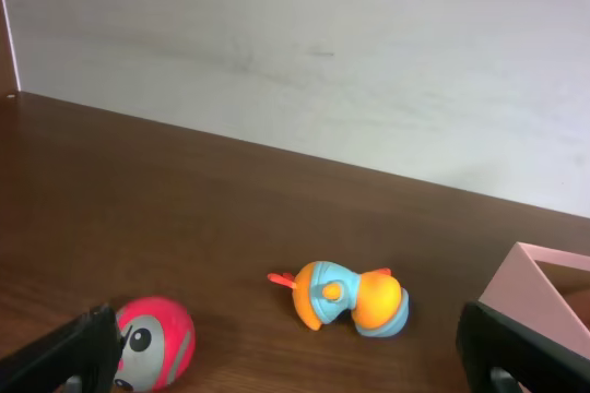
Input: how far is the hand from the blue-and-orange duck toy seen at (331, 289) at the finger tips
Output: 0.193 m
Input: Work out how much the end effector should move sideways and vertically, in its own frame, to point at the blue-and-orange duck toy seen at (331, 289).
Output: right 0.031 m / down 0.118 m
